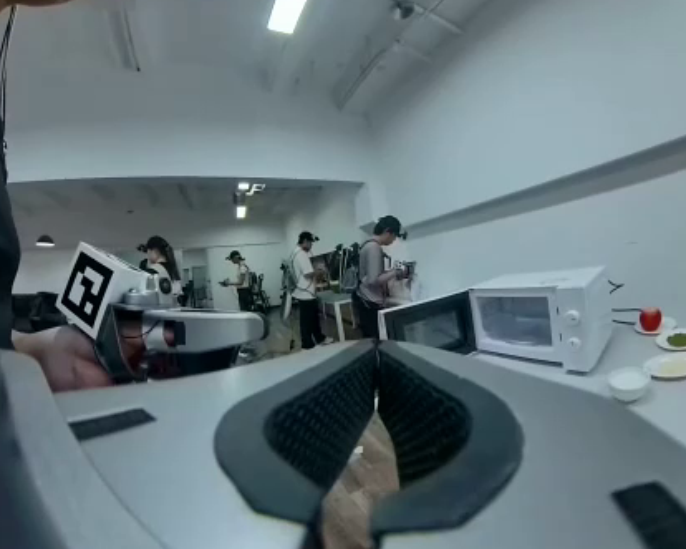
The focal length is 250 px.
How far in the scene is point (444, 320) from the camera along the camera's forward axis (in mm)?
858

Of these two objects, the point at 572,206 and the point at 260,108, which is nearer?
the point at 572,206

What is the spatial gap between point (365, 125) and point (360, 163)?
0.592m

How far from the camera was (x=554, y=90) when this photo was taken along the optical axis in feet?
3.181

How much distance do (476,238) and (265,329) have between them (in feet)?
7.270

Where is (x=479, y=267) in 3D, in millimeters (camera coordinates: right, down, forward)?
(1223, -26, 2056)

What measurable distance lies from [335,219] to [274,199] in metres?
1.671

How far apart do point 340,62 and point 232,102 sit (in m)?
1.292

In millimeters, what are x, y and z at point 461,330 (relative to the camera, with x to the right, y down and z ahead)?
(429, 222, 870)

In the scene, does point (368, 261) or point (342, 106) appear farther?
point (342, 106)

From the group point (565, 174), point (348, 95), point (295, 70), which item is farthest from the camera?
point (348, 95)

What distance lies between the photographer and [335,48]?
77.36 inches

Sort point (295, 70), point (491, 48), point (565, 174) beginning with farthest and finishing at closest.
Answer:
point (295, 70)
point (491, 48)
point (565, 174)

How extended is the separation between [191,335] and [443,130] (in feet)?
8.013

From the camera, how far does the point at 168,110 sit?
2021 mm

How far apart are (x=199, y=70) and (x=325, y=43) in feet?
4.779

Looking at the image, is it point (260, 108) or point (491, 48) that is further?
point (260, 108)

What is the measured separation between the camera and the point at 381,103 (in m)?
2.659

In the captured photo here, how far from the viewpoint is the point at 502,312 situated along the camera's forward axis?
37.55 inches

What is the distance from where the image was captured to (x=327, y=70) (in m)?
2.315

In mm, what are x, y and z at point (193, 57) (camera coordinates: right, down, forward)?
(-1716, -2167, 1889)

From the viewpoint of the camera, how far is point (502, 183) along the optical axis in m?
1.533

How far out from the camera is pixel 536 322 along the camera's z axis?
2.787 ft
